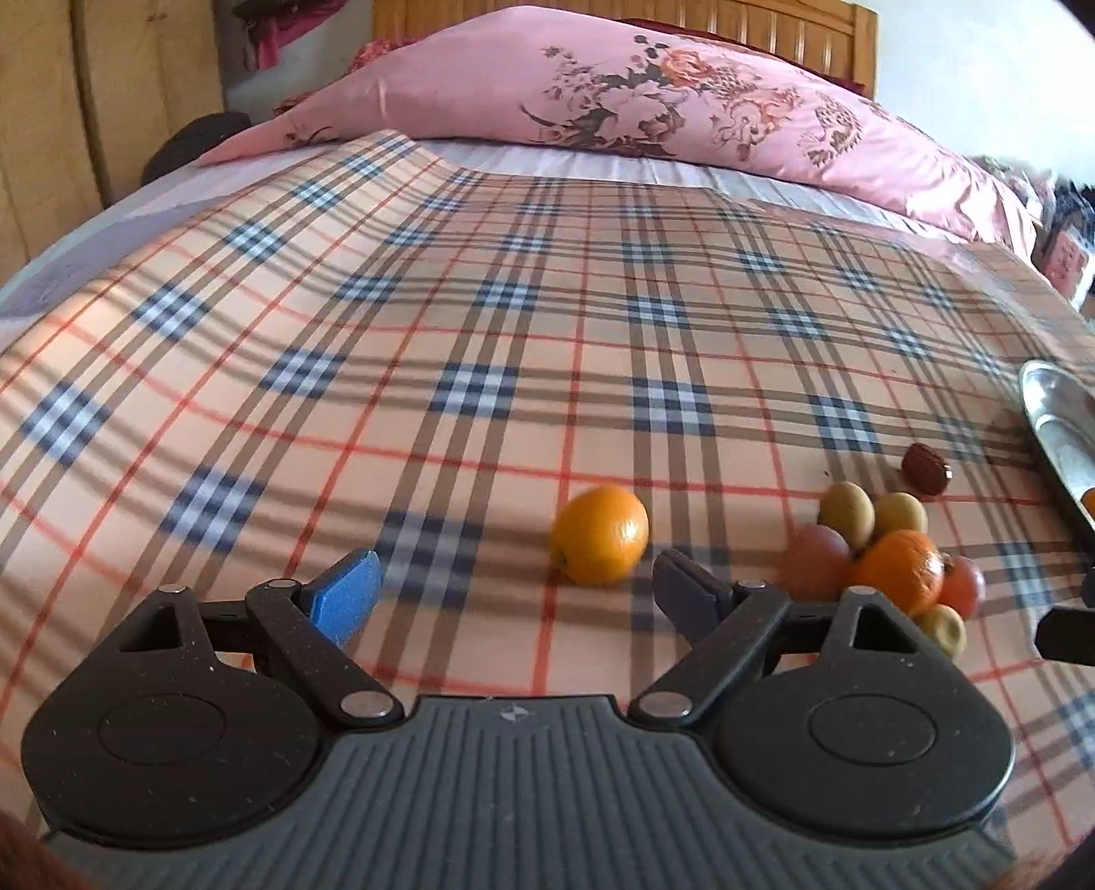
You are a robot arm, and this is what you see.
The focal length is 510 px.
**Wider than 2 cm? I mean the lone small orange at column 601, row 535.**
Yes.

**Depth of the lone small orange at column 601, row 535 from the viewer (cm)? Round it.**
16 cm.

